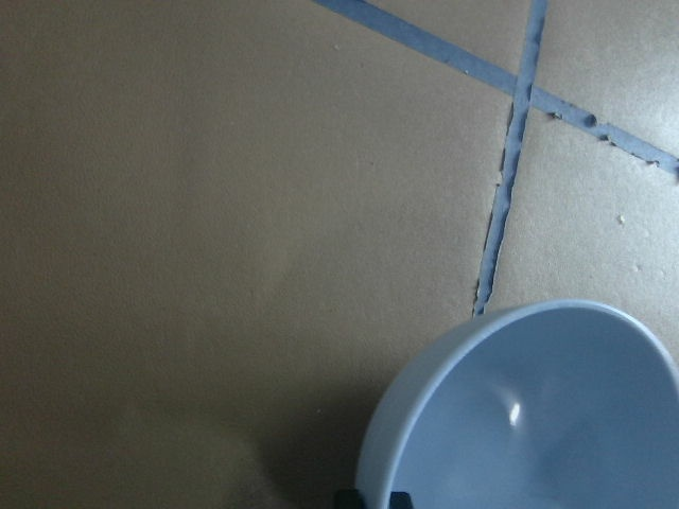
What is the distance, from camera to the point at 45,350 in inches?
6.05

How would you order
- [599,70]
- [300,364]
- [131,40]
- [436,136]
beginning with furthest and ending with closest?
[599,70]
[436,136]
[300,364]
[131,40]

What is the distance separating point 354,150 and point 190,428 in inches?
4.73

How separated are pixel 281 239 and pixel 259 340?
0.126 ft

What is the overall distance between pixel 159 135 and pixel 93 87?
2.4cm

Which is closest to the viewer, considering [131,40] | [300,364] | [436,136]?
[131,40]

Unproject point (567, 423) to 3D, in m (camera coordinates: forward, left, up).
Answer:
(0.212, -0.098, -0.072)

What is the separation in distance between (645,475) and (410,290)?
0.394ft

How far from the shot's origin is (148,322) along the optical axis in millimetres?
166

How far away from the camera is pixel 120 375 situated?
16.2cm

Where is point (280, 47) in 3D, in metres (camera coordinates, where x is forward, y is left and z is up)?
(0.183, 0.022, 0.078)

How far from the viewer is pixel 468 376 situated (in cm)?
20.4

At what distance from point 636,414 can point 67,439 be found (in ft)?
0.696

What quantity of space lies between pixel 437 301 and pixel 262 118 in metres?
0.104

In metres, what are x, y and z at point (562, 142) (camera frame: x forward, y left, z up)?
(0.241, -0.109, 0.056)

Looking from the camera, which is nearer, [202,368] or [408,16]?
[202,368]

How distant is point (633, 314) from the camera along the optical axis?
263 mm

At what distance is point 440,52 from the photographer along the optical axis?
0.212m

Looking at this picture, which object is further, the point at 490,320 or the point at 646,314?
the point at 646,314

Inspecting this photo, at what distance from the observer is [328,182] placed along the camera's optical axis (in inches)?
7.54

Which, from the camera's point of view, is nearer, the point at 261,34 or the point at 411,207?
the point at 261,34

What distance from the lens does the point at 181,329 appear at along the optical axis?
0.558 ft

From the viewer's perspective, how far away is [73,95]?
0.512 ft
